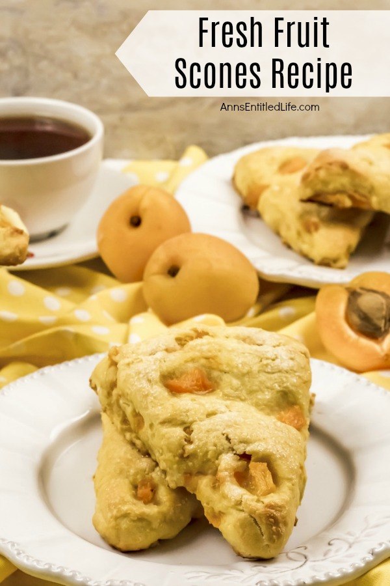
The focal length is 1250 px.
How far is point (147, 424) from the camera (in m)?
0.527
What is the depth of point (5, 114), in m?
0.727
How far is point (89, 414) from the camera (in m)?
0.588
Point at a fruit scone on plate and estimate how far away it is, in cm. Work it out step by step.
Position in the image: (220, 424)
Edge pixels: (151, 340), (294, 523)
Size in the image = √((294 - 151)² + (523 - 340)²) = 232 px
Real size ≈ 9.8 cm
Distance from the camera = focal length × real size / size in the image = 1250 × 9.8 / 232 = 52.8 cm
